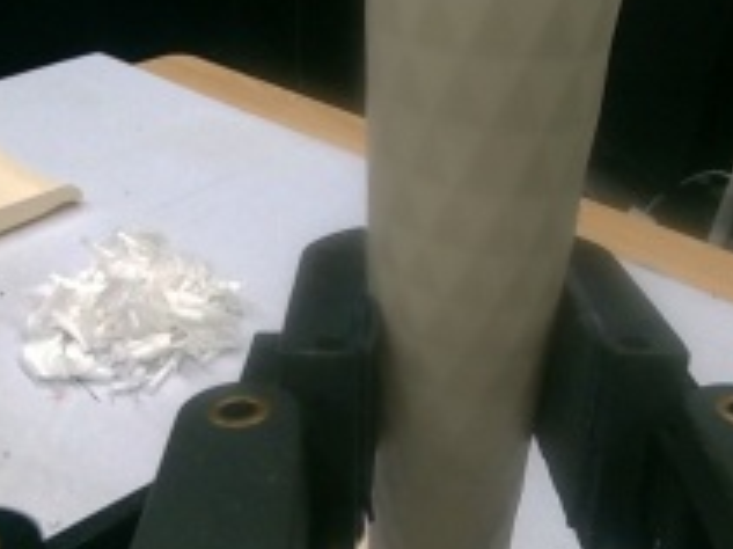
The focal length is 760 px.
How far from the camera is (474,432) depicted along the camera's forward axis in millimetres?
90

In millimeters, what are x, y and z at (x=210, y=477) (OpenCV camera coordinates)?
(-13, 17, 63)

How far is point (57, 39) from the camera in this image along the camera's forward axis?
1.323 metres

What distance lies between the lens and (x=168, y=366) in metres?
0.369

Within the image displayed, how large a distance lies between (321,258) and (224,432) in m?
0.034

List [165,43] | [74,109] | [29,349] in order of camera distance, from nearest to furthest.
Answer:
[29,349] → [74,109] → [165,43]

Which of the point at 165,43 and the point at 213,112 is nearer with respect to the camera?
the point at 213,112

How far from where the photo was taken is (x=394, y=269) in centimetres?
8.2

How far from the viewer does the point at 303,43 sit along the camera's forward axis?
1609 millimetres

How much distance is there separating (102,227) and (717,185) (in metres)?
1.559

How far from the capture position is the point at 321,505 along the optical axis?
80 mm

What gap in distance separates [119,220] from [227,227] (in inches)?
2.66

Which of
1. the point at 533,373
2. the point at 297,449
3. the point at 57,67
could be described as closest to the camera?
the point at 297,449

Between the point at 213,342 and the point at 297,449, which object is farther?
the point at 213,342

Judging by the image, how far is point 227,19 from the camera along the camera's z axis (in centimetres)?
162.0

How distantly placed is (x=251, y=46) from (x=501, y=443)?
5.428 ft

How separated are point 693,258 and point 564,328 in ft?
1.570

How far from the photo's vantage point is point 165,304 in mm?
378

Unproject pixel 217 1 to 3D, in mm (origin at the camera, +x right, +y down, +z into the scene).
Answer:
(-316, -579, 1605)

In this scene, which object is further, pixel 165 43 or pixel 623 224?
pixel 165 43

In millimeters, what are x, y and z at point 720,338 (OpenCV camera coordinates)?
(200, 36, 419)

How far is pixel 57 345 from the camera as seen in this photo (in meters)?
0.370

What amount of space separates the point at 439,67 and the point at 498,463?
0.051 meters
